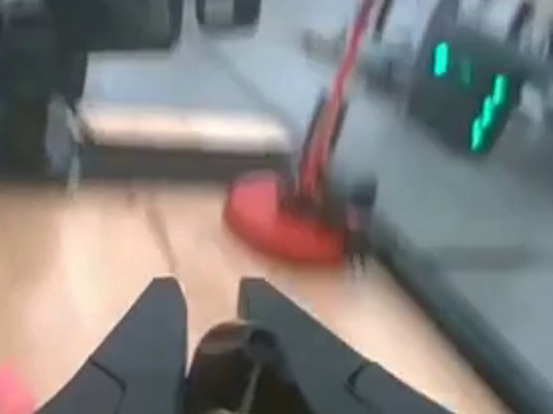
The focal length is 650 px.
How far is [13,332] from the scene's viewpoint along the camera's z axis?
475mm

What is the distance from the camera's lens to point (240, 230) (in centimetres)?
68.5

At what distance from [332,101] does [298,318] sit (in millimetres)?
652

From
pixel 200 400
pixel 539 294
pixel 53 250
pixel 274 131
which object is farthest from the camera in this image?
pixel 539 294

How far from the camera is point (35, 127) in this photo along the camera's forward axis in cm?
64.2

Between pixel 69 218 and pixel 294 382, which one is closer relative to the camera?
pixel 294 382

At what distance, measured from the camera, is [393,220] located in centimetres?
281.7

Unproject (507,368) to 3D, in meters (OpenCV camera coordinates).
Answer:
(0.192, 0.139, 0.610)

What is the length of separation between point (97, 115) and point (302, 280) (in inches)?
14.05

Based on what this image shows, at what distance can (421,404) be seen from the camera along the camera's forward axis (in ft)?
0.224

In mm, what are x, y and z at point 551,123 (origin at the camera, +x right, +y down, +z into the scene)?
(1417, -442, 3820)

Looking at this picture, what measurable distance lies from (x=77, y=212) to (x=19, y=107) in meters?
0.123

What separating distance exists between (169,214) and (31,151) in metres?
0.162

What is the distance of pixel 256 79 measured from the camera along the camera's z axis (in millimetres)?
3834

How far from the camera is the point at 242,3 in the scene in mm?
386

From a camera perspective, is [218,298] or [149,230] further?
[149,230]

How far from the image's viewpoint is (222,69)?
3863mm

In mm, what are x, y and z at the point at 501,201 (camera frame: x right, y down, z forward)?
(1009, -23, 3292)

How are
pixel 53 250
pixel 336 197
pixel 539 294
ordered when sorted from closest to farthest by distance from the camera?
pixel 53 250, pixel 336 197, pixel 539 294

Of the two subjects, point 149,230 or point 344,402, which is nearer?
point 344,402

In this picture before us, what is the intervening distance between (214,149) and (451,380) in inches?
15.08

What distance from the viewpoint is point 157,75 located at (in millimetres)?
3491

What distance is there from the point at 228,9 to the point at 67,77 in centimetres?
30.1
